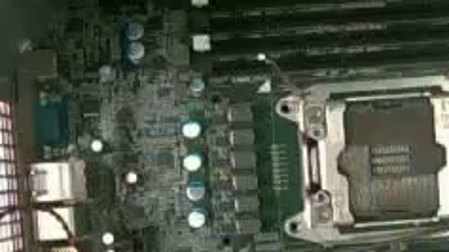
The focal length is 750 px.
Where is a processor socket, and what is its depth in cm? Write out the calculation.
Position in the image: (389, 146)
Edge pixels: (383, 81), (395, 238)
Apparent span = √((395 - 383)² + (238 - 81)²) = 157 px
True span ≈ 7.3 cm
Depth = focal length × true span / apparent span = 750 × 7.3 / 157 = 34.9 cm
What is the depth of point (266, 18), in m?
0.342
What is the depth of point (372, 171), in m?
0.346
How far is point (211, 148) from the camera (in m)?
0.346
